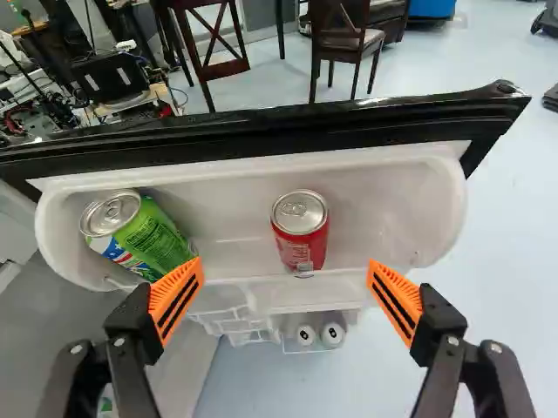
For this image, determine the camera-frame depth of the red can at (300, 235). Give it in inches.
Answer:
7.1 inches
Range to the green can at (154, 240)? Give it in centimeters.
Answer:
19.9 centimeters
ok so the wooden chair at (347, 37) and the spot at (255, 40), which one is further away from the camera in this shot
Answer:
The spot at (255, 40)
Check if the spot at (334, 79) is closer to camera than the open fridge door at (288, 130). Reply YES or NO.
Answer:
NO
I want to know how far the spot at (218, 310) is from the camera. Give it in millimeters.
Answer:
338 millimeters
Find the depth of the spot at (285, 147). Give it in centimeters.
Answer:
17.4 centimeters
